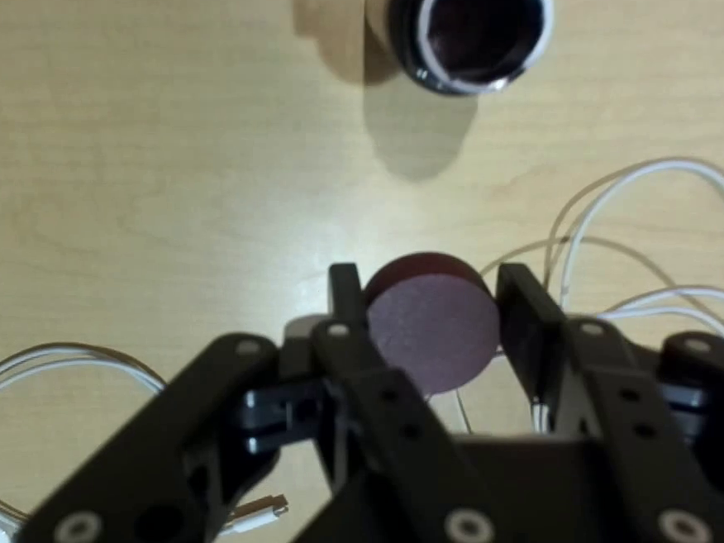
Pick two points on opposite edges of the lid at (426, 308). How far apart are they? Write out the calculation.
Physical size ≈ 3.9 cm
Endpoints: (397, 259), (469, 381)
Size in pixels = √((469 - 397)² + (381 - 259)²) = 142 px
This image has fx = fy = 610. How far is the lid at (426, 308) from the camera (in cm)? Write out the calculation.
Distance = focal length · physical size / size in pixels = 610 · 3.9 / 142 = 16.8 cm
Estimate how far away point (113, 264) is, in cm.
28.6
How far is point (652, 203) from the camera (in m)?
0.28
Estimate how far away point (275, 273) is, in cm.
29.1
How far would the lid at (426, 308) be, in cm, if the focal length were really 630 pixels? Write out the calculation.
Distance = focal length · physical size / size in pixels = 630 · 3.9 / 142 = 17.3 cm
